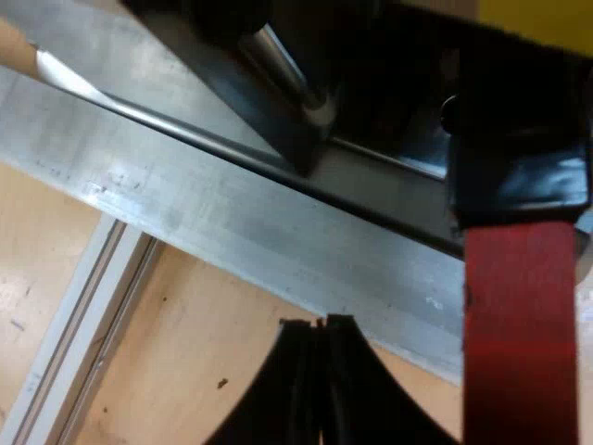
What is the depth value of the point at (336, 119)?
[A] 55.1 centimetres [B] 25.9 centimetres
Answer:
[B] 25.9 centimetres
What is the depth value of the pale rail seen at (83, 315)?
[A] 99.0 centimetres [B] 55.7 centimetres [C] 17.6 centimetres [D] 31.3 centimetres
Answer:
[D] 31.3 centimetres
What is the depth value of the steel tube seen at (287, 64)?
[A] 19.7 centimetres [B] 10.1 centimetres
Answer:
[A] 19.7 centimetres
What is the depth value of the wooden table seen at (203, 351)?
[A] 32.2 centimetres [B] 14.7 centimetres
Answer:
[A] 32.2 centimetres
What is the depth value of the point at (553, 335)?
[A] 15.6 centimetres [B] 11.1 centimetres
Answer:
[B] 11.1 centimetres
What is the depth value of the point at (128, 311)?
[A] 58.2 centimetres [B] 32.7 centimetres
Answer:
[B] 32.7 centimetres
